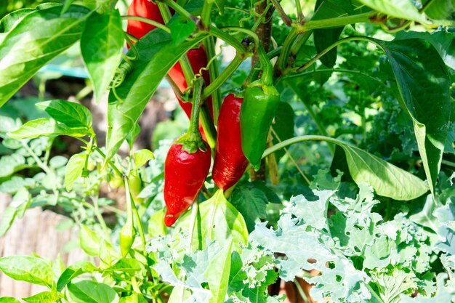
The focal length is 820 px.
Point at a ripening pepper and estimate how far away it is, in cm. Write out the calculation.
Pixel: (186, 165)
Edges: (171, 224), (202, 79)
Size in the image = √((202 - 171)² + (224 - 79)²) = 148 px
Real size ≈ 12.4 cm
Distance from the camera = focal length · real size / size in the image = 820 · 12.4 / 148 = 68.7 cm
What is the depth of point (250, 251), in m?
0.663
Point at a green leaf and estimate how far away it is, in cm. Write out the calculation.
Pixel: (423, 97)
Edges: (410, 40), (433, 192)
Size in the image = √((433 - 410)² + (192 - 40)²) = 154 px
Real size ≈ 12.4 cm
Distance from the camera = focal length · real size / size in the image = 820 · 12.4 / 154 = 66.0 cm
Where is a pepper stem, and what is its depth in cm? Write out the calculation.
Pixel: (193, 128)
Edges: (191, 152), (199, 77)
Size in the image = √((199 - 191)² + (152 - 77)²) = 75 px
Real size ≈ 6.2 cm
Distance from the camera = focal length · real size / size in the image = 820 · 6.2 / 75 = 67.8 cm
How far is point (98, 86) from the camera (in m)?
0.504
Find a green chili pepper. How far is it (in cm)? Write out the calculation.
Pixel: (259, 112)
Edges: (254, 168), (262, 46)
Size in the image = √((262 - 254)² + (168 - 46)²) = 122 px
Real size ≈ 9.3 cm
Distance from the camera = focal length · real size / size in the image = 820 · 9.3 / 122 = 62.5 cm
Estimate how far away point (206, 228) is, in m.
0.710
